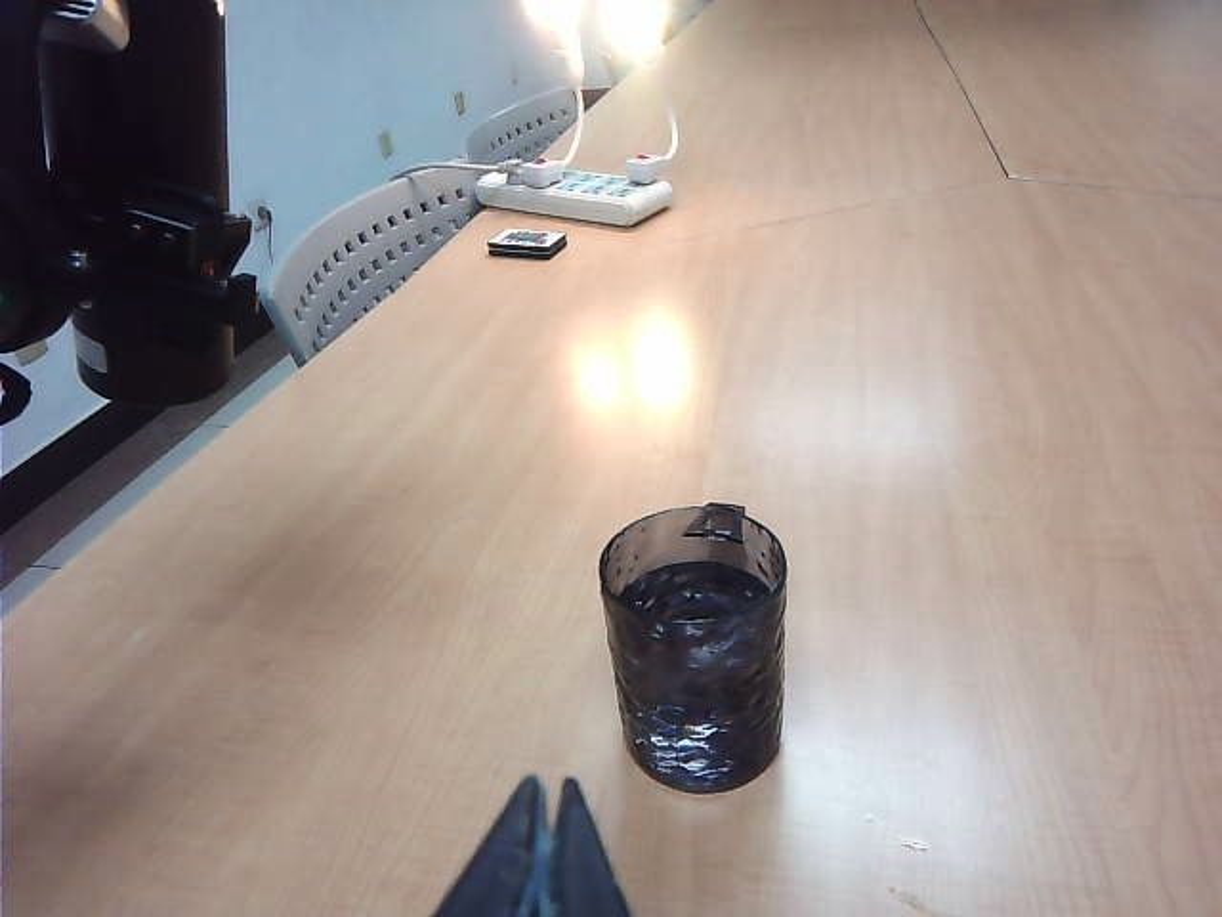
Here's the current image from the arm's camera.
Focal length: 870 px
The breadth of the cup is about 7 cm.
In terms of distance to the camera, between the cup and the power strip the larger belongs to the power strip.
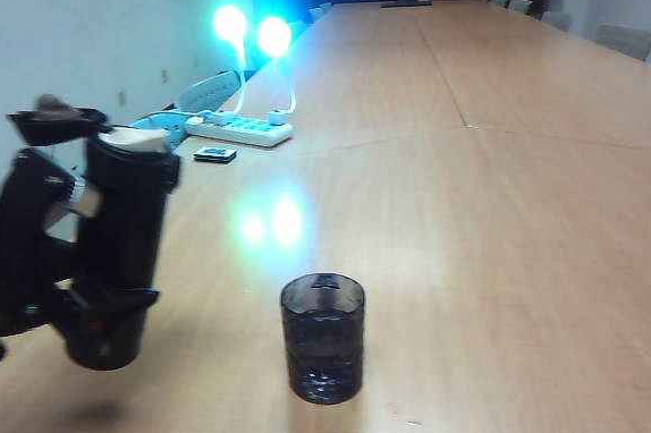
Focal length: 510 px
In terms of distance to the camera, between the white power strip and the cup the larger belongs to the white power strip.
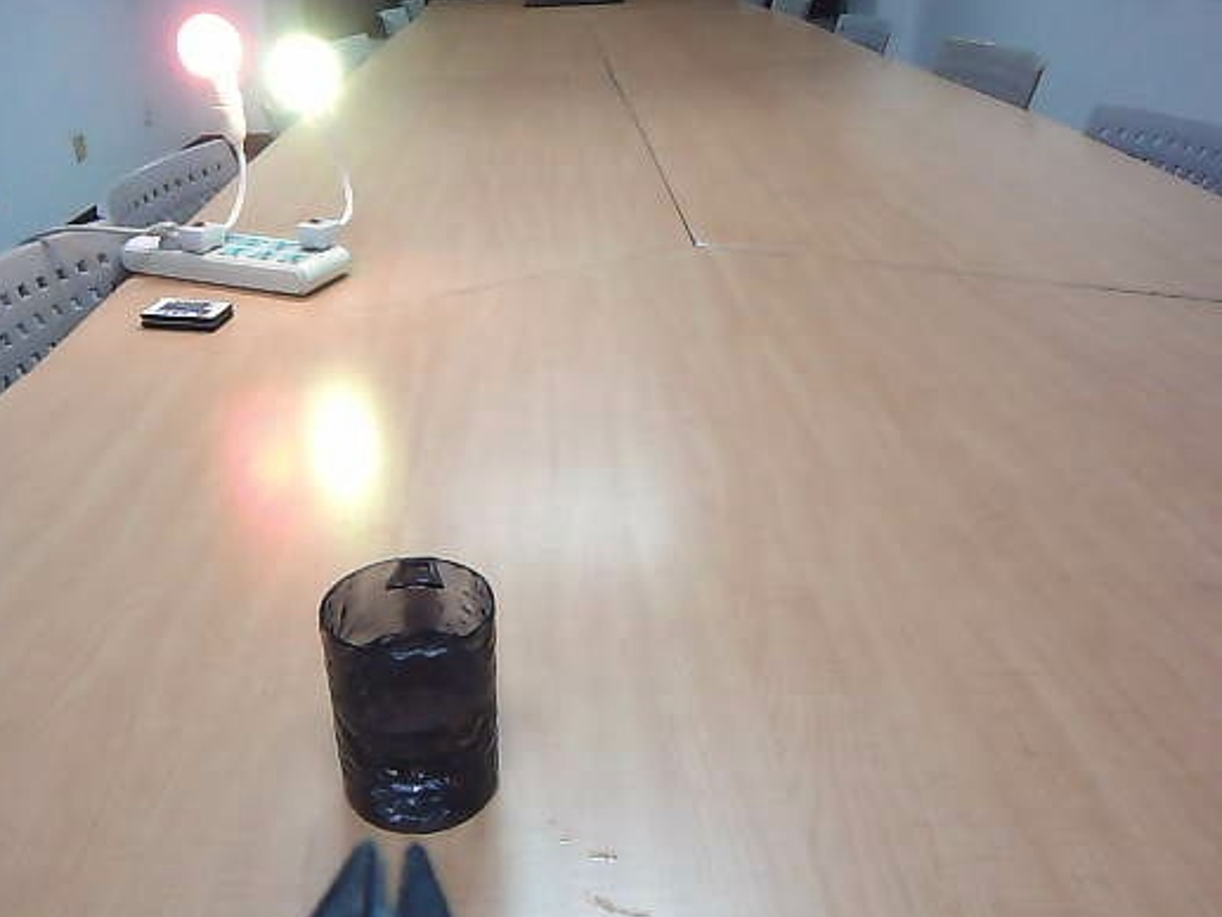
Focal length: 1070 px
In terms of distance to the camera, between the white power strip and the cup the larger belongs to the white power strip.
